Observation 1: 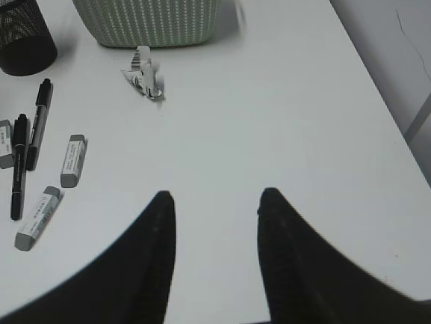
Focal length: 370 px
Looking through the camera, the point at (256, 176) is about 0.381 m away.
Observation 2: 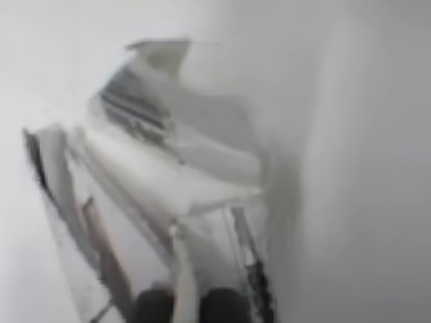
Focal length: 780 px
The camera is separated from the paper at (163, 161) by 0.134 m.
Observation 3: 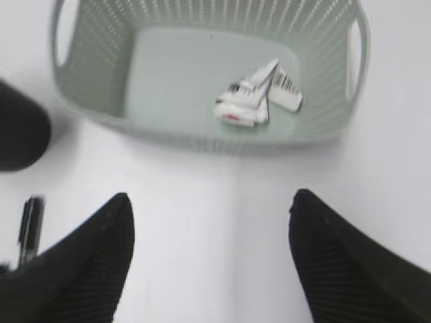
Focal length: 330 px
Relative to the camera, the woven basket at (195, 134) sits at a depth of 0.218 m.
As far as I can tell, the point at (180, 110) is 0.303 m from the camera.
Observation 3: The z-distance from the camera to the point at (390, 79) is 0.317 m.
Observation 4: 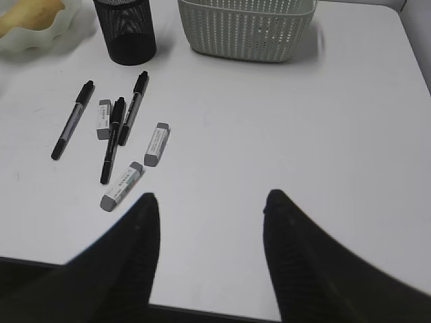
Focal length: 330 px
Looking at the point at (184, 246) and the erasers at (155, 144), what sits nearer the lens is the point at (184, 246).
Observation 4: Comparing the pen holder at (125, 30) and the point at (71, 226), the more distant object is the pen holder at (125, 30).
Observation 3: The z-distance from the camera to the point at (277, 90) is 0.293 m.
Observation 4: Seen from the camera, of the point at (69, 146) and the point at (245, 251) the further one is the point at (69, 146).
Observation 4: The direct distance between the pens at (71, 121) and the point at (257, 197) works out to 0.254 m.
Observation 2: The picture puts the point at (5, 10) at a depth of 0.136 m.
